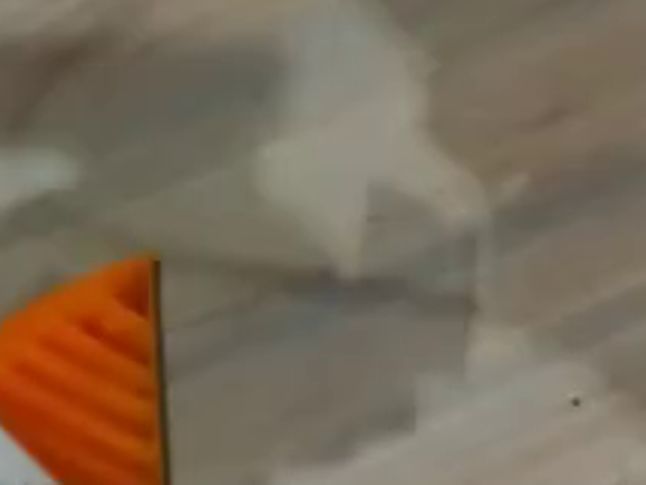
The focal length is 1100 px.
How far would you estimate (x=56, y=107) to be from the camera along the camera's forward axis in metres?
0.363

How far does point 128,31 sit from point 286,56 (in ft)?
0.183

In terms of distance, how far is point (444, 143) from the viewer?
1.332 ft

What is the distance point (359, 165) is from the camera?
397 mm

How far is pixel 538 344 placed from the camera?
42.2 cm

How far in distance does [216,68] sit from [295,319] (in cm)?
9.2

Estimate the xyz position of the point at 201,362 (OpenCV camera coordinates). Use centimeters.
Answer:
(-4.3, 4.2, 38.4)

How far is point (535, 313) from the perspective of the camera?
42.1cm

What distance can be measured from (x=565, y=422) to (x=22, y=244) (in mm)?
211

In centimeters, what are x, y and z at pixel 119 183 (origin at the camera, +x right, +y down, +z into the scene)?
(-6.9, -2.0, 37.2)

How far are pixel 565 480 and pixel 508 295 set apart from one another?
0.074m

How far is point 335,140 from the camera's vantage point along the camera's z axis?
1.291ft

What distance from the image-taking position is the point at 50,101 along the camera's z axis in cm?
36.3

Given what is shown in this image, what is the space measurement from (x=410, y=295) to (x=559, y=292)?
0.057m

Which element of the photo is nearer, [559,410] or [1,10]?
[1,10]

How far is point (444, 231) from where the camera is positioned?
1.338 feet

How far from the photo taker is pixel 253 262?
38.7 centimetres

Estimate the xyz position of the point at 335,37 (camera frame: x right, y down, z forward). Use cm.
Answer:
(0.3, -7.1, 39.2)

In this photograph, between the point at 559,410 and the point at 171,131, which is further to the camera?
the point at 559,410

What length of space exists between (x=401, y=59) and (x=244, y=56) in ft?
0.187
